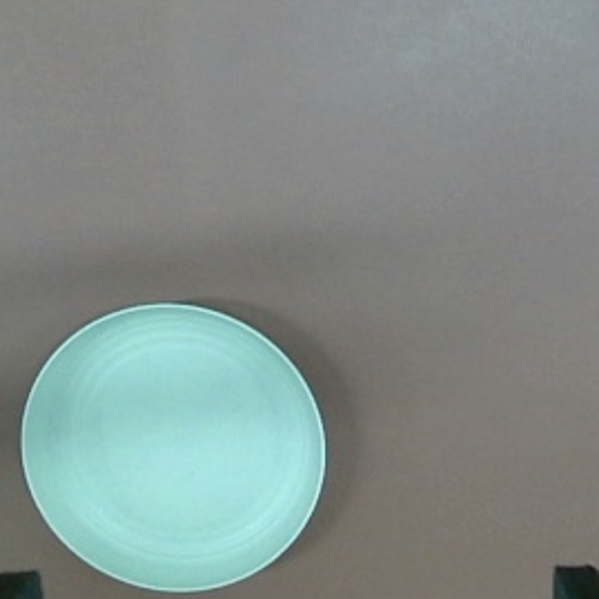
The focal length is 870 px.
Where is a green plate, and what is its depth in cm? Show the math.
Pixel: (174, 446)
Endpoints: (66, 340), (282, 556)
Size in the image = √((282 - 66)² + (556 - 340)²) = 305 px
Real size ≈ 22.6 cm
Distance from the camera = focal length · real size / size in the image = 870 · 22.6 / 305 = 64.5 cm
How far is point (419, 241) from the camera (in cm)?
62.5
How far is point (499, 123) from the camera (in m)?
0.61
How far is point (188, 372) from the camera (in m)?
0.64
